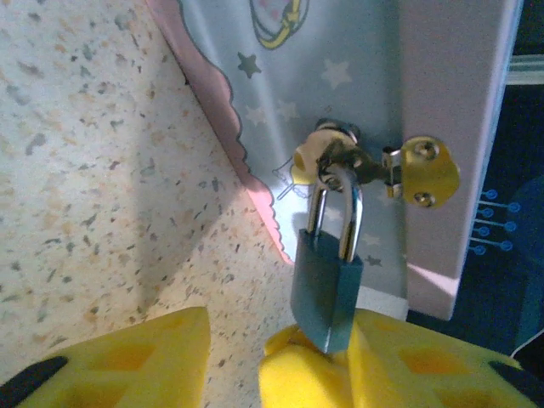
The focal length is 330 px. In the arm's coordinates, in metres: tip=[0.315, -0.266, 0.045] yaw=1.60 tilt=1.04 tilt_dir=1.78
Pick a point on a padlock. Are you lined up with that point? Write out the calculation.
Padlock: at (327, 263)
Where the gripper would land if lowered vertically: (189, 289)
Error right in the image ~ 0.003 m
Error up in the image ~ 0.022 m
Image right, in the arm's axes = (cos(yaw), sin(yaw)) = (cos(1.60), sin(1.60)) = (-0.029, 1.000)
Image up, in the arm's axes = (-sin(yaw), cos(yaw)) = (-1.000, -0.029)
Move = error right * image right + error up * image up = 0.003 * (-0.029, 1.000) + 0.022 * (-1.000, -0.029) = (-0.022, 0.002) m
Goal = tip + move = (0.315, -0.266) + (-0.022, 0.002) = (0.293, -0.264) m
Distance to move = sqrt((-0.022)**2 + 0.002**2) = 0.022 m
Lined up (within 0.02 m)? 0.022 >= 0.02, so no
